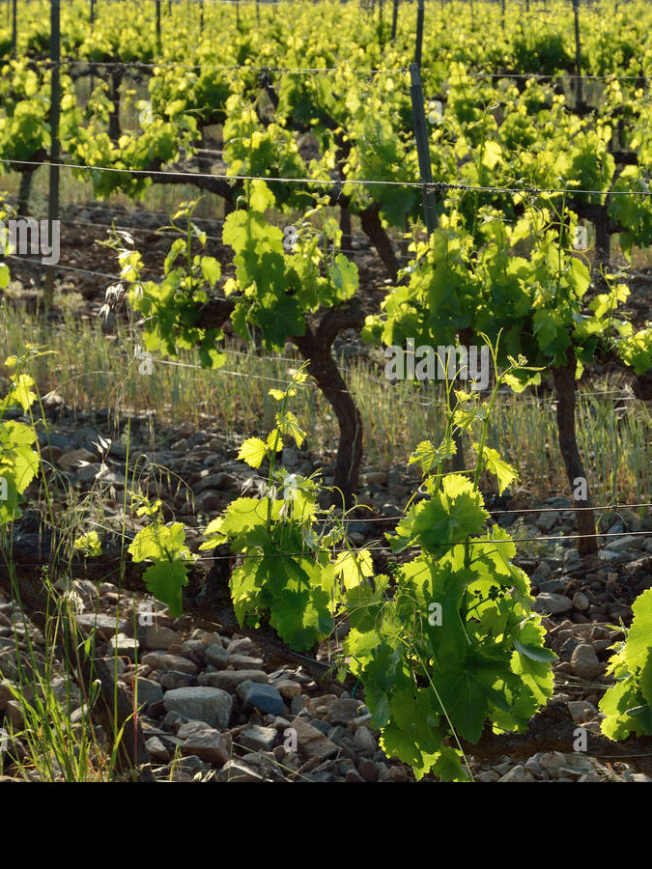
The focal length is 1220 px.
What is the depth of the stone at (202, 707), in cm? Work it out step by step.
Edges: (164, 693), (232, 712)
Physical size: about 25.0 cm
Size in the image = sqrt((232 - 164)^2 + (712 - 693)^2) = 71 px
Depth = focal length * physical size / size in the image = 1220 * 25.0 / 71 = 429.6 cm
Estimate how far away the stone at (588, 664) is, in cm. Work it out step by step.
Edges: (586, 642), (586, 679)
Physical size: about 14.4 cm
Size in the image = 679 - 642 = 37 px
Depth = focal length * physical size / size in the image = 1220 * 14.4 / 37 = 474.8 cm
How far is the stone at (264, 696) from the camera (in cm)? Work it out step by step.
Edges: (238, 695), (284, 701)
Physical size: about 17.0 cm
Size in the image = sqrt((284 - 238)^2 + (701 - 695)^2) = 46 px
Depth = focal length * physical size / size in the image = 1220 * 17.0 / 46 = 450.9 cm
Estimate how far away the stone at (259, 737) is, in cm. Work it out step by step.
Edges: (234, 738), (279, 739)
Physical size: about 15.6 cm
Size in the image = sqrt((279 - 234)^2 + (739 - 738)^2) = 45 px
Depth = focal length * physical size / size in the image = 1220 * 15.6 / 45 = 422.9 cm
